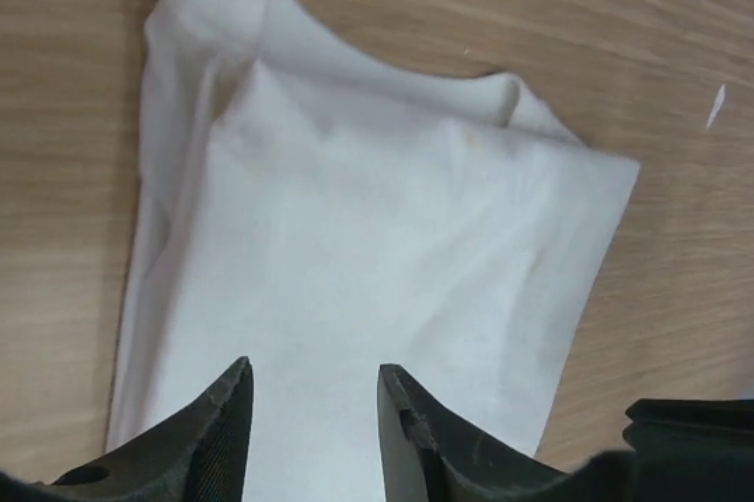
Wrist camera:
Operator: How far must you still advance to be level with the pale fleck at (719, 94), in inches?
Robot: Around 10.4 inches forward.
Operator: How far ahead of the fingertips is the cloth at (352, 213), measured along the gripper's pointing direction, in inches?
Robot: Still 3.3 inches.
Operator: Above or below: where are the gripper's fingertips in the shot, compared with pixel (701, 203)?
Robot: In the shot, the gripper's fingertips are below pixel (701, 203).
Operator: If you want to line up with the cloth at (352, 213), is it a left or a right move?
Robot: My answer: right.
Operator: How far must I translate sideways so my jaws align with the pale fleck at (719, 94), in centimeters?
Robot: It's 27.3 centimeters to the right.
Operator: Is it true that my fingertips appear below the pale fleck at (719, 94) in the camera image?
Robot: Yes.
